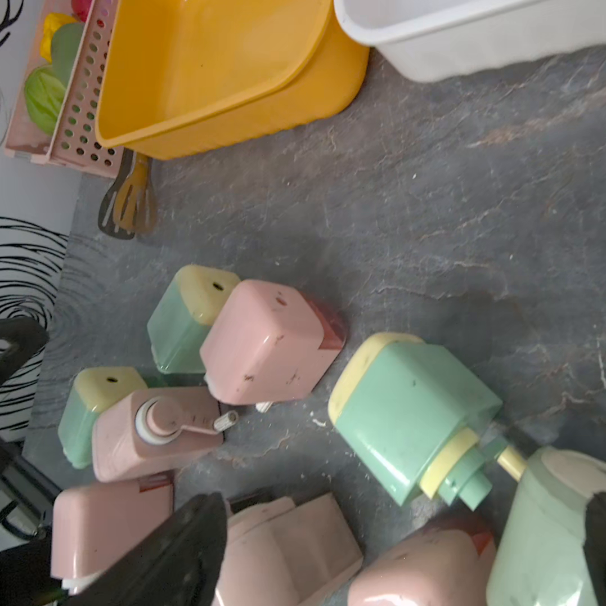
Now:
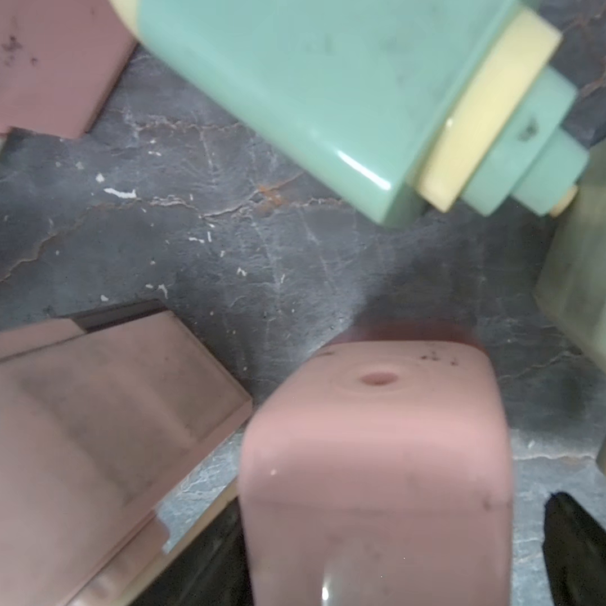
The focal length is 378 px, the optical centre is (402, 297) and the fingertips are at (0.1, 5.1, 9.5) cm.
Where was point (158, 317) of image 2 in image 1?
[325, 497]
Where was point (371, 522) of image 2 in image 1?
out of view
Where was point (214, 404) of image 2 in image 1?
[343, 556]
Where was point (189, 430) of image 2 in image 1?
[328, 569]
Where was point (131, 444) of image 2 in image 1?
[305, 571]
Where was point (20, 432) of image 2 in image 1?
[271, 556]
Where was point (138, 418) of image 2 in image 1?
[309, 558]
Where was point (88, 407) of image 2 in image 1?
[292, 548]
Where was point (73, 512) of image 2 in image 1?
[281, 600]
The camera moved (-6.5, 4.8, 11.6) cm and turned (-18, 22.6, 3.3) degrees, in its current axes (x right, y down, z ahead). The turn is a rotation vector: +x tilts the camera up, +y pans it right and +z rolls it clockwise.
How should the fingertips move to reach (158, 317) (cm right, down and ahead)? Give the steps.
Same point in image 1: (325, 497)
Lens distortion: small, but non-square pixels can throw off triangulation
Depth ≈ 14.0 cm
Right of the camera = (x - centre x) · depth / focal length = (158 - 402) · 14.0 / 378 = -9.0 cm
Down from the camera = (y - centre y) · depth / focal length = (317 - 297) · 14.0 / 378 = 0.7 cm
From the fingertips = (right, down, depth) - fingertips = (-9.0, 0.7, 14.0) - (0.1, 5.1, 9.5) = (-9.1, -4.4, 4.5) cm
Would closing now pinch that exact spot? no
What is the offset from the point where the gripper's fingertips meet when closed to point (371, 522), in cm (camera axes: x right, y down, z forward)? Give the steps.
Same point in image 1: out of view, so can't triangulate
Depth ≈ 6.6 cm
Right of the camera ≈ -0.5 cm
Down from the camera ≈ 3.7 cm
From the fingertips = (right, down, depth) - fingertips = (-0.5, 3.7, 6.6) - (0.1, 5.1, 9.5) = (-0.6, -1.4, -2.9) cm
Would closing now pinch that exact spot? no
